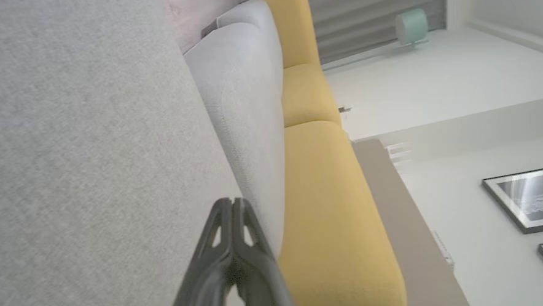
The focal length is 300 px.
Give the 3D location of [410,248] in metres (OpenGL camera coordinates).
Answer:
(0.564, -0.392, -1.273)

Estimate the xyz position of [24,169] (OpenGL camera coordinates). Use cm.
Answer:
(-11.7, -0.7, -12.7)

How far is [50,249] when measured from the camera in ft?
0.427

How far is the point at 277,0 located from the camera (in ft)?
8.896

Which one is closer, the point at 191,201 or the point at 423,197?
the point at 191,201

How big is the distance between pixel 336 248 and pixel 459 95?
72.35 inches

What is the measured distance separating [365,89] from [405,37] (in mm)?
806

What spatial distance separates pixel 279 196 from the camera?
1013mm

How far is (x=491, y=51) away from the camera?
280.9 centimetres

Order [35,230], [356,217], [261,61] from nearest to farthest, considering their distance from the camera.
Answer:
[35,230]
[356,217]
[261,61]

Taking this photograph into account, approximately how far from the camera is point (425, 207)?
5.957ft

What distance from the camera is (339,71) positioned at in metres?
3.404

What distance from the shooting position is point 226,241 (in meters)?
0.080

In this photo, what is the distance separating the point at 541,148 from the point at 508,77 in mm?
584

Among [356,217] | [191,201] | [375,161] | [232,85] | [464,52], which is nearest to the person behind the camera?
[191,201]

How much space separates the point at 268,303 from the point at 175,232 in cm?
19.7

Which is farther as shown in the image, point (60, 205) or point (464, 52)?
point (464, 52)

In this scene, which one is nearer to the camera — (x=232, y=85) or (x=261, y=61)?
(x=232, y=85)

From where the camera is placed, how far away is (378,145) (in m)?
2.013

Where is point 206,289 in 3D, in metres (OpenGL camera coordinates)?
(-0.014, -0.031, -0.064)

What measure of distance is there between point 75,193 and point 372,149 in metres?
1.975

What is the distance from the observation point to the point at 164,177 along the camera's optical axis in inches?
9.61

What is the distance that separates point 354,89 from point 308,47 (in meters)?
0.557
